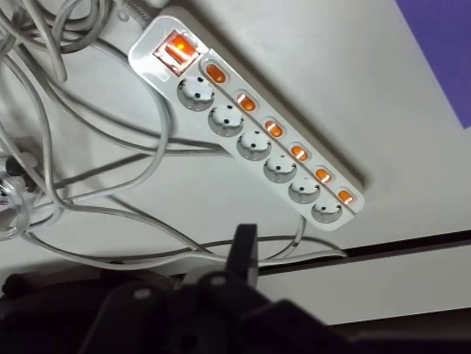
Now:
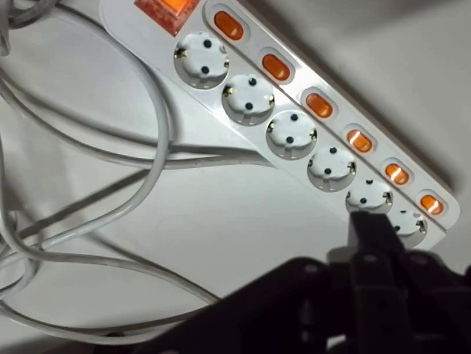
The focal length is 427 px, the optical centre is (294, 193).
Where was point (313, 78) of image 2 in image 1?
[270, 111]
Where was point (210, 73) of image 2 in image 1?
[201, 97]
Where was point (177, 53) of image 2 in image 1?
[179, 85]
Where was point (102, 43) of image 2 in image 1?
[124, 66]
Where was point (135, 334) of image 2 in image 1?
[131, 263]
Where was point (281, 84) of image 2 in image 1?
[249, 112]
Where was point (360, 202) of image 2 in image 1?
[299, 189]
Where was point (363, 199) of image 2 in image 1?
[301, 188]
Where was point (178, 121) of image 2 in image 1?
[175, 121]
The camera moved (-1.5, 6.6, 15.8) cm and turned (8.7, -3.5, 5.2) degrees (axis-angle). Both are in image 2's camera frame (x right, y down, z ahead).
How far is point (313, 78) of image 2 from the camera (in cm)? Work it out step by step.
Same point in image 1: (270, 111)
Lens distortion: small
Corrected for the turn = (270, 111) rotated by (-8.7, 3.5, -5.2) degrees = (292, 178)
Disparity in y = 178 - 78 = 100 px
Pixels from centre = 178 - 193 = -15 px
Depth = (focal length * move down - pixels from centre * move ahead) / disparity = (427 * 6.6 - (-15) * 15.8) / 100 = (2818.2 - (-237)) / 100 = 3055.2 / 100 = 30.6 cm
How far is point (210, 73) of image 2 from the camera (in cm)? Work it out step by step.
Same point in image 1: (201, 97)
Lens distortion: small
Corrected for the turn = (201, 97) rotated by (-8.7, 3.5, -5.2) degrees = (224, 171)
Disparity in y = 171 - 73 = 98 px
Pixels from centre = 171 - 193 = -22 px
Depth = (focal length * move down - pixels from centre * move ahead) / disparity = (427 * 6.6 - (-22) * 15.8) / 98 = (2818.2 - (-347.6)) / 98 = 3165.8 / 98 = 32.3 cm
